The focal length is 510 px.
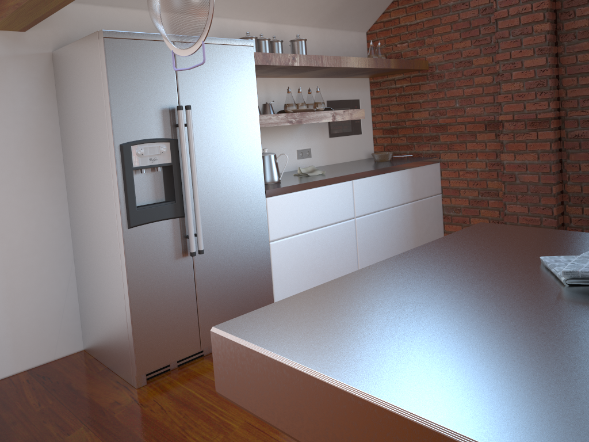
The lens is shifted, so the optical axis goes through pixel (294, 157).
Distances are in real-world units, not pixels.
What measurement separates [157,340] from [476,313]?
208cm

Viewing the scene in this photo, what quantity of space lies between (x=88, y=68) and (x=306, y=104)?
1749 mm

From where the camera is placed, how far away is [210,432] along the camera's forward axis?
2.12 meters

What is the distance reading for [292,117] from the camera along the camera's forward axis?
331 cm

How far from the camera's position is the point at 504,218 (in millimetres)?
3912

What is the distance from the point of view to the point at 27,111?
2.83 meters

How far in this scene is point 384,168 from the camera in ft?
12.7

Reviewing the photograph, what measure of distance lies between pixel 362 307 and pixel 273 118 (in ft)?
7.57

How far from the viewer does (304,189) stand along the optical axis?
330cm

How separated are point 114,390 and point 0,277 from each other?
89 cm

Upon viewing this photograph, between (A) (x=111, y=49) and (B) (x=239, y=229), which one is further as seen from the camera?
(B) (x=239, y=229)

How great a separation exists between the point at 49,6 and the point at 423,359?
2290 millimetres

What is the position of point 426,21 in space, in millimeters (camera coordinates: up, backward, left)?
(1174, -4380, -1142)

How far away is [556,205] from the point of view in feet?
11.9

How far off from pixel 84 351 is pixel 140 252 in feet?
3.20

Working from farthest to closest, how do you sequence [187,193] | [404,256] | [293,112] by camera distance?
[293,112], [187,193], [404,256]

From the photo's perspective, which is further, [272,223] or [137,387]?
[272,223]

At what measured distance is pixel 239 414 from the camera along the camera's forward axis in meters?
2.23

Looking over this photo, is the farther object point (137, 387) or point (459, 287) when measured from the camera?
point (137, 387)

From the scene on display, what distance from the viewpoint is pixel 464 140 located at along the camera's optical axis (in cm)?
423

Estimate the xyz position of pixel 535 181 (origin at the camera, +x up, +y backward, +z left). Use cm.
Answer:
(-18, -371, -176)

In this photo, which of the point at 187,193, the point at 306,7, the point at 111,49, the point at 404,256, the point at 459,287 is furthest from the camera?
the point at 306,7

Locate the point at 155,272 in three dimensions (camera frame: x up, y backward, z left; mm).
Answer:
(-586, -2575, 707)
